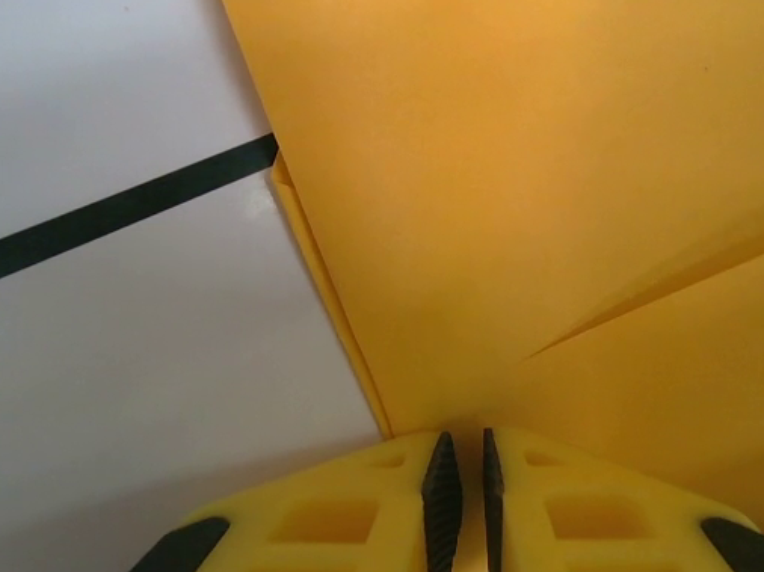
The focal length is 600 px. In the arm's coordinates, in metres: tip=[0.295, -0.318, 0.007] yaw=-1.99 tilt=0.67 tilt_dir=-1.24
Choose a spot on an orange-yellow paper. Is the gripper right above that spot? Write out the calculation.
Orange-yellow paper: at (606, 123)
Spot straight below the gripper: (463, 453)
Error right in the image ≈ 0.027 m
Error up in the image ≈ 0.053 m
Image right, in the arm's axes = (cos(yaw), sin(yaw)) = (cos(-1.99), sin(-1.99)) = (-0.407, -0.913)
Image up, in the arm's axes = (-sin(yaw), cos(yaw)) = (0.913, -0.407)
Move = error right * image right + error up * image up = 0.027 * (-0.407, -0.913) + 0.053 * (0.913, -0.407) = (0.037, -0.046) m
Target = tip + move = (0.295, -0.318) + (0.037, -0.046) = (0.332, -0.364) m
Distance to move = sqrt(0.037^2 + (-0.046)^2) = 0.059 m
Lined up (within 0.02 m)? 0.059 >= 0.02, so no
